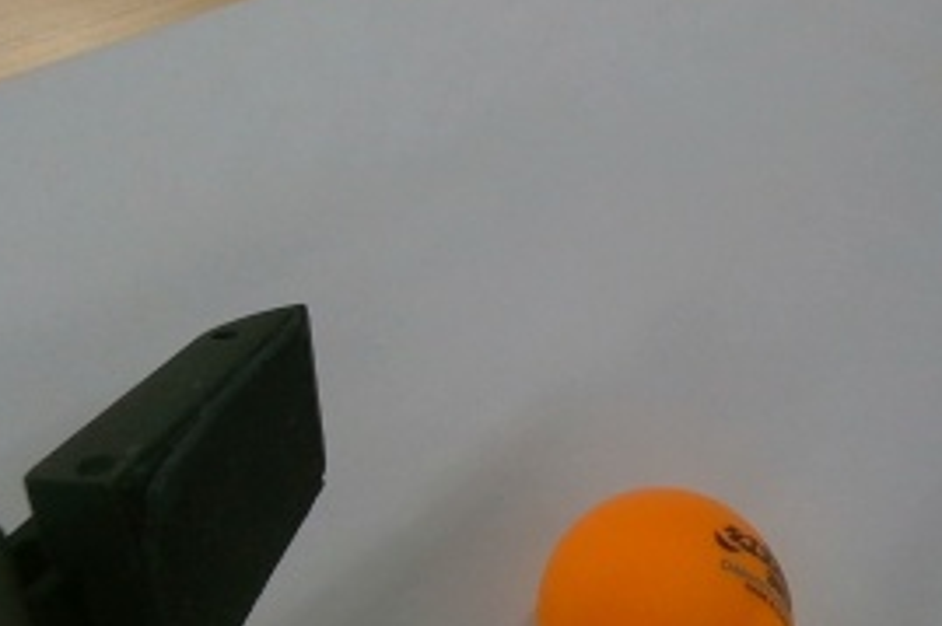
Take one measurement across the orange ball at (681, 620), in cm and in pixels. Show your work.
True span ≈ 3.7 cm
Endpoints: (537, 620), (789, 620)
Span in pixels = 789 − 537 = 252 px
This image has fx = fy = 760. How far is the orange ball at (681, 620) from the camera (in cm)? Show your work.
Depth = focal length × true span ÷ span in pixels = 760 × 3.7 ÷ 252 = 11.2 cm
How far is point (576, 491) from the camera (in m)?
0.154
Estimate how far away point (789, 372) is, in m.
0.179
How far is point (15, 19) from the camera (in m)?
0.237
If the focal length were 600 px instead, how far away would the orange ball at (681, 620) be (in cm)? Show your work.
Depth = focal length × true span ÷ span in pixels = 600 × 3.7 ÷ 252 = 8.8 cm
